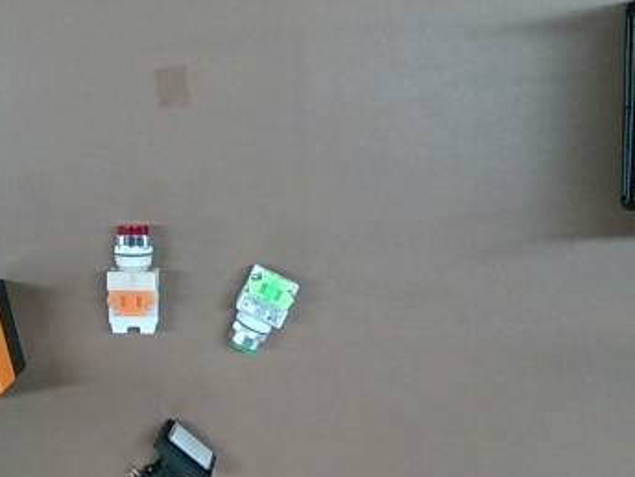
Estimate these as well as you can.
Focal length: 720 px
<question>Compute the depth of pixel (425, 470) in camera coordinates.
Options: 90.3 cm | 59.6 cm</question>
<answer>59.6 cm</answer>
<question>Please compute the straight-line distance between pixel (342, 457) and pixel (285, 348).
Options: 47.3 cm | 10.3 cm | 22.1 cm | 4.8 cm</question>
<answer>10.3 cm</answer>
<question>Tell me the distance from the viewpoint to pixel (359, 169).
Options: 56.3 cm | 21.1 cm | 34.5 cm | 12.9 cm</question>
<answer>56.3 cm</answer>
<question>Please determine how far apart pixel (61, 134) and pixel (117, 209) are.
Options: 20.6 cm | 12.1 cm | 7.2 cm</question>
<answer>7.2 cm</answer>
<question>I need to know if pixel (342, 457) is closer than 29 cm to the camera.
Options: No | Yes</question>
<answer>No</answer>
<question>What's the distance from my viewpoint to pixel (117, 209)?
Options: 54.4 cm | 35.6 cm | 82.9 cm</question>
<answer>54.4 cm</answer>
